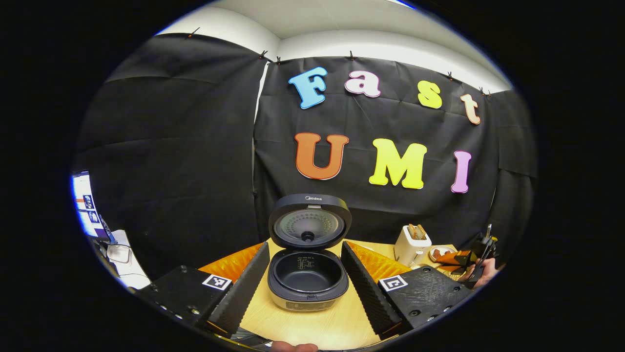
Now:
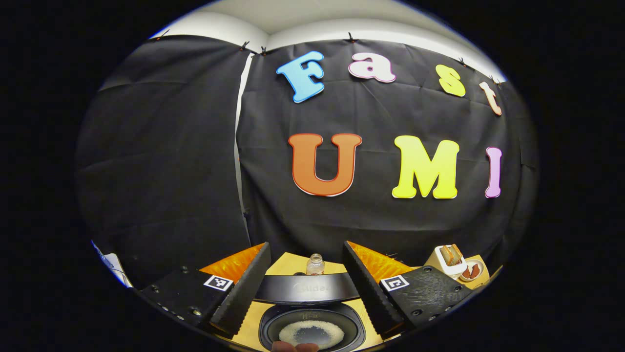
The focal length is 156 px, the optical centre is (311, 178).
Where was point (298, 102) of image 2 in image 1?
[304, 109]
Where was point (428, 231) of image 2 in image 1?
[399, 213]
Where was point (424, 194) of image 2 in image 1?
[394, 183]
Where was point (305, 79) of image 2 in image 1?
[311, 90]
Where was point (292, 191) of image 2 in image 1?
[294, 174]
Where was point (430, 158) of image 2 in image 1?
[401, 156]
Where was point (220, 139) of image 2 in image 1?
[241, 132]
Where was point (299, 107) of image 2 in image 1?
[304, 112]
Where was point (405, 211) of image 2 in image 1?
[379, 195]
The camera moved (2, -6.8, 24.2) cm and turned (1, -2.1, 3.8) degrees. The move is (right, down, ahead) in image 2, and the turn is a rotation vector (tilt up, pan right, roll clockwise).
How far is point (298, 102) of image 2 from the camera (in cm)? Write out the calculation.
Match in image 1: (304, 109)
Lens distortion: too large to triangulate
Depth ≈ 70.7 cm
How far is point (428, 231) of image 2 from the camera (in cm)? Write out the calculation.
Match in image 1: (399, 213)
Lens distortion: too large to triangulate
Depth ≈ 51.4 cm
